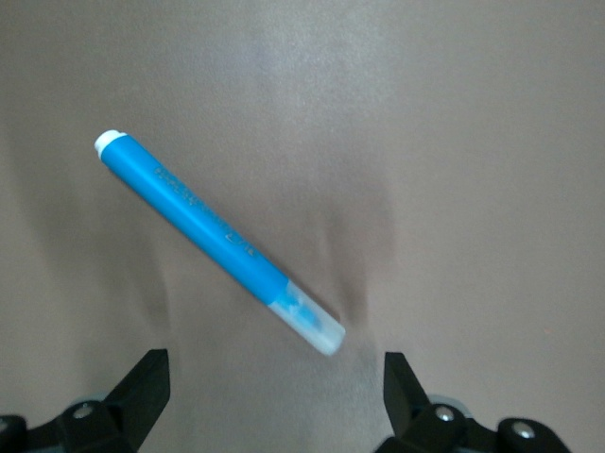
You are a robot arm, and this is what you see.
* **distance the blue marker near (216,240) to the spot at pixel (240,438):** 9.9 cm
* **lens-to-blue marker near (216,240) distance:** 14.8 cm
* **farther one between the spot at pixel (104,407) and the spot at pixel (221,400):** the spot at pixel (221,400)
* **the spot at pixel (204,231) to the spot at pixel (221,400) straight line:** 8.3 cm
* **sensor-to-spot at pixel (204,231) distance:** 14.8 cm
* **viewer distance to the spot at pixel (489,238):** 16.8 cm
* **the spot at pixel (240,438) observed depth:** 17.3 cm
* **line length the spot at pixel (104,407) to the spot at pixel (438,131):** 16.1 cm
